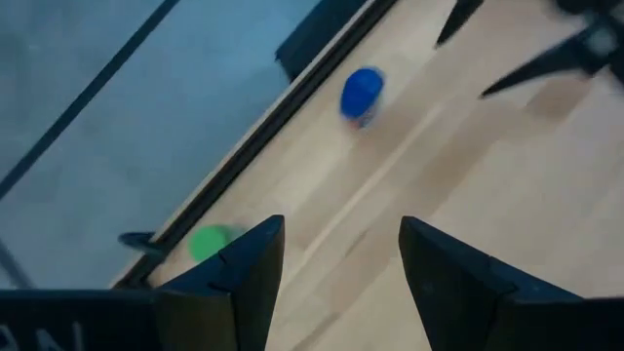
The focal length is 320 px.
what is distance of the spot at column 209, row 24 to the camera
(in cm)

145.7 centimetres

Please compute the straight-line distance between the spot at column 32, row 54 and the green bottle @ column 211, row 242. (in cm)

190.9 centimetres

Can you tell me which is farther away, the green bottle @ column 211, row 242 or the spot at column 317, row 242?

the spot at column 317, row 242

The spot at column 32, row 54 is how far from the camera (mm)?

1569 millimetres

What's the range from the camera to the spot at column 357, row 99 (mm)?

375 millimetres

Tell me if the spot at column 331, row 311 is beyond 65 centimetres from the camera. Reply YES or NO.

NO

